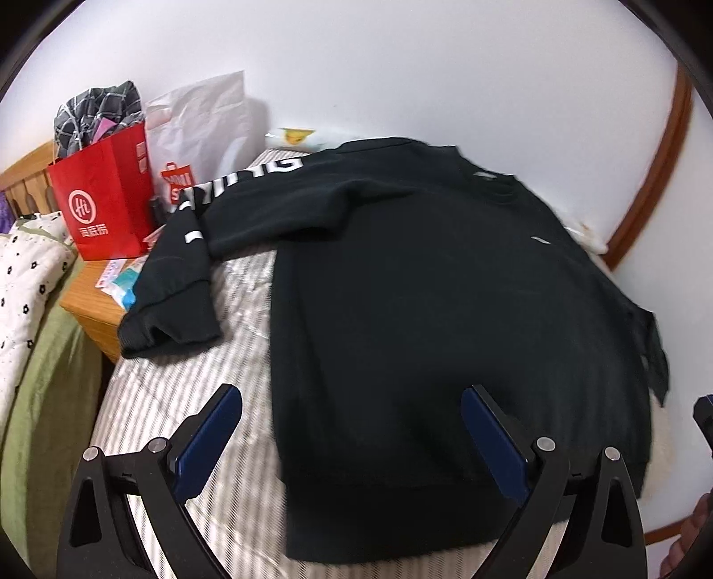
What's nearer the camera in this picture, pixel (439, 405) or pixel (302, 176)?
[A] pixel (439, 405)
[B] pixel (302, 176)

A

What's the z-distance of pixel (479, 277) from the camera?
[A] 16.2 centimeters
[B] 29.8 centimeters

B

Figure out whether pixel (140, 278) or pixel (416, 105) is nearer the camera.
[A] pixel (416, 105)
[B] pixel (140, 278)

B

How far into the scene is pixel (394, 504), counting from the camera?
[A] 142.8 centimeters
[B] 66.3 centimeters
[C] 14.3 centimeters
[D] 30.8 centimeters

C

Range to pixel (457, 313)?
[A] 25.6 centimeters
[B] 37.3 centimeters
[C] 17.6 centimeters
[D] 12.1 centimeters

A

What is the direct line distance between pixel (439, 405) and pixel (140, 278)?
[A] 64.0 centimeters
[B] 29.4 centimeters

B

